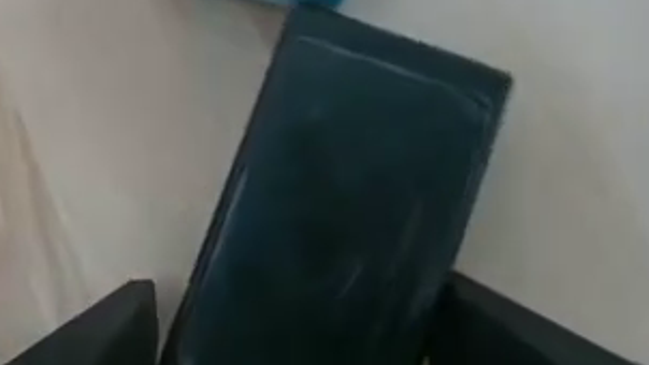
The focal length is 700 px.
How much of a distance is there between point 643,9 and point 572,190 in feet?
0.11

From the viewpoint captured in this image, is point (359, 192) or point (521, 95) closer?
point (359, 192)

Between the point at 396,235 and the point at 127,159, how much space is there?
0.154 ft

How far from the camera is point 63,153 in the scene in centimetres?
11.4

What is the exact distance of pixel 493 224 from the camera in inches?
4.65

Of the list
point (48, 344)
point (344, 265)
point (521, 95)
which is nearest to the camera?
point (48, 344)

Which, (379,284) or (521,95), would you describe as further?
(521,95)

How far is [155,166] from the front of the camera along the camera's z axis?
0.12 m

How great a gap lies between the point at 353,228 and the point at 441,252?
1.3 centimetres

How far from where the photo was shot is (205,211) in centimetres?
11.4

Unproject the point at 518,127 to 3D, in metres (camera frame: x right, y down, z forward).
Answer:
(0.032, -0.009, 0.121)

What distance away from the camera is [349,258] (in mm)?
99

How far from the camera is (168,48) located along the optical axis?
0.387 ft

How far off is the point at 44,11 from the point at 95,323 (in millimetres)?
62

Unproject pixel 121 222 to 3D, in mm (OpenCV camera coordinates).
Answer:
(-34, 7, 113)

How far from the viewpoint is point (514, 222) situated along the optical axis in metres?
0.12

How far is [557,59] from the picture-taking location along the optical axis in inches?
4.86

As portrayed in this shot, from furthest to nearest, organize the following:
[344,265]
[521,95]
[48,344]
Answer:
[521,95]
[344,265]
[48,344]

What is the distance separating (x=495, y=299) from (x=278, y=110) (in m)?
0.04

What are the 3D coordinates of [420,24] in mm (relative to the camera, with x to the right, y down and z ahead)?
(16, -27, 122)

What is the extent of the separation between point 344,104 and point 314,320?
3.1 cm

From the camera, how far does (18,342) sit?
4.26 inches
